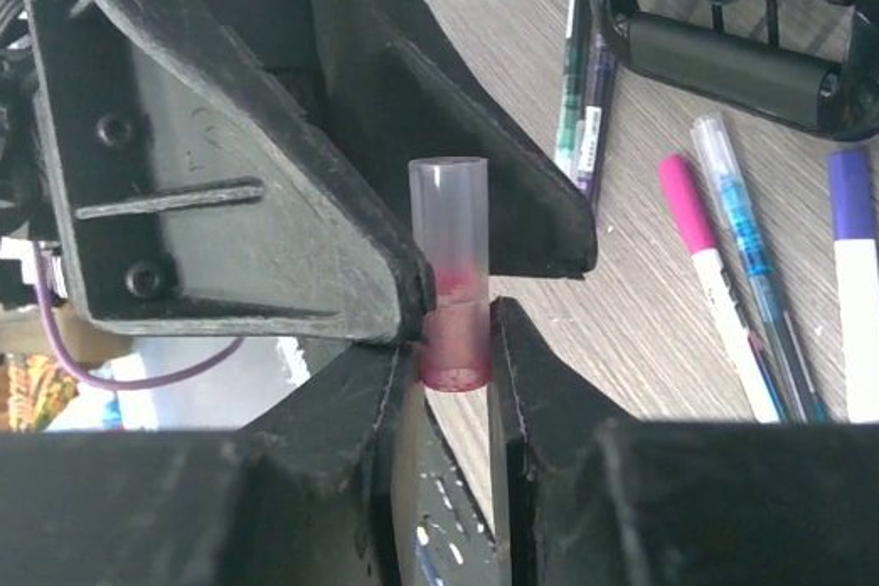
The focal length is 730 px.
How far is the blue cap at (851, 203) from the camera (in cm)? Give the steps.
True span: about 3.0 cm
Endpoints: (847, 150), (855, 238)
Span in pixels = sqrt((855 - 847)^2 + (238 - 150)^2) = 88 px
Depth = focal length * true span / span in pixels = 730 * 3.0 / 88 = 24.9 cm
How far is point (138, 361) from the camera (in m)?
0.935
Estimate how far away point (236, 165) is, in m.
0.121
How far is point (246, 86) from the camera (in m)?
0.117
